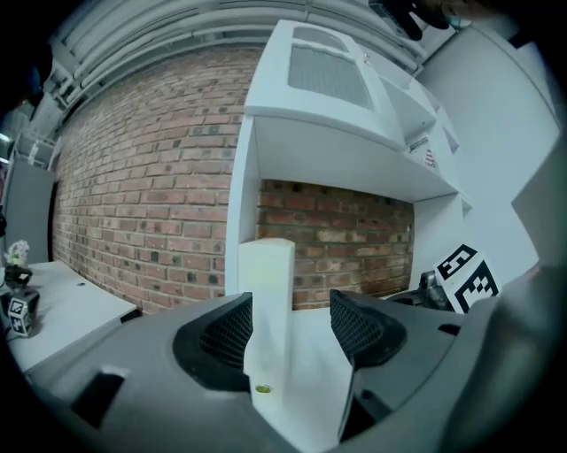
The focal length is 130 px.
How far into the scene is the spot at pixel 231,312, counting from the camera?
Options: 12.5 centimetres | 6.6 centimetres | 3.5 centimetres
6.6 centimetres
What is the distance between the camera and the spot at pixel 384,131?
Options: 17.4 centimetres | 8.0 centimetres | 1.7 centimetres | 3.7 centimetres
17.4 centimetres
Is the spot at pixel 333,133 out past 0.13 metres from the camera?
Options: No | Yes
Yes
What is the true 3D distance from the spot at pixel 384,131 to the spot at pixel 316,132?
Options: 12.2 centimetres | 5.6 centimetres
12.2 centimetres
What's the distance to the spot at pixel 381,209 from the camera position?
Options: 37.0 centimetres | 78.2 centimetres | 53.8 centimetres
53.8 centimetres
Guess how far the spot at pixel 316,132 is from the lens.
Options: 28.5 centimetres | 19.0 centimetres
19.0 centimetres
